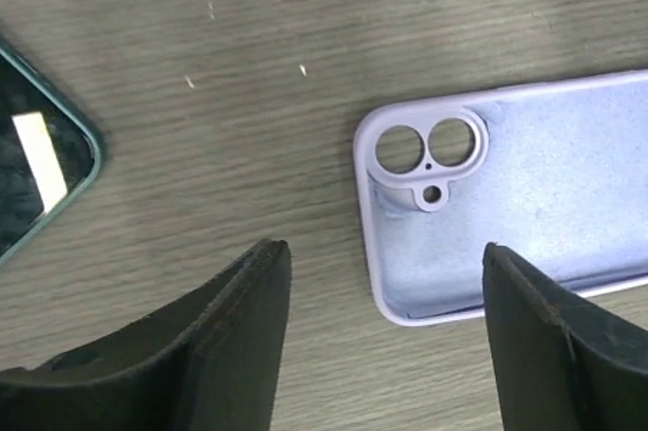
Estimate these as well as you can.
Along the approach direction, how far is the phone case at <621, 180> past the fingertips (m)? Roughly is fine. The phone case at <621, 180> is 0.05 metres ahead.
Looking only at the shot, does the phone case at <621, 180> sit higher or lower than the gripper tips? In the shot, the phone case at <621, 180> appears higher than the gripper tips.
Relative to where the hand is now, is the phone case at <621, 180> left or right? For the phone case at <621, 180>, it's right.
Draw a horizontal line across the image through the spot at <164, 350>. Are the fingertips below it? No.
